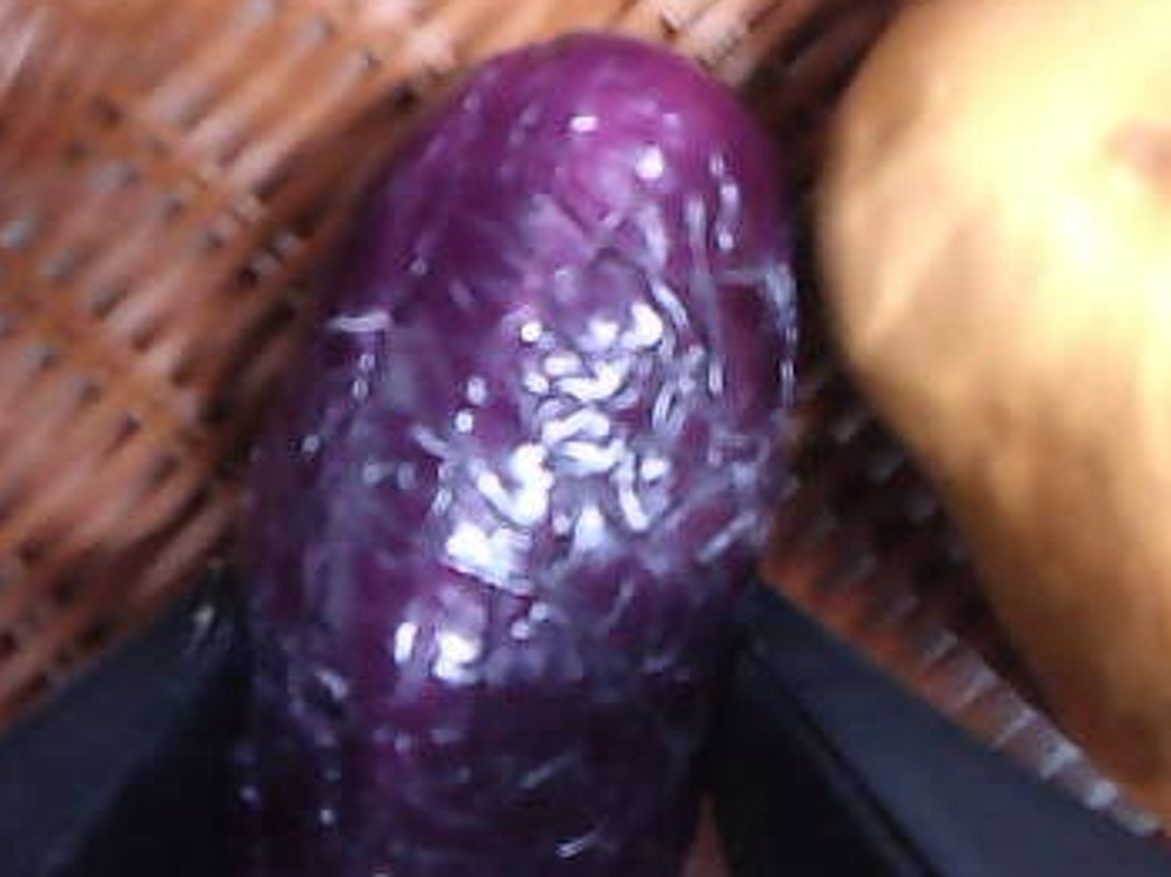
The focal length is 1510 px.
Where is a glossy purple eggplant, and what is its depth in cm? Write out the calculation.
Position in the image: (516, 540)
Edges: (241, 541), (729, 627)
Apparent size = √((729 - 241)² + (627 - 541)²) = 496 px
Actual size ≈ 3.4 cm
Distance from the camera = focal length · actual size / apparent size = 1510 · 3.4 / 496 = 10.4 cm
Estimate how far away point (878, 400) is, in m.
0.115
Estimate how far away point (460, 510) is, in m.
0.096
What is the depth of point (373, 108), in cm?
13.2
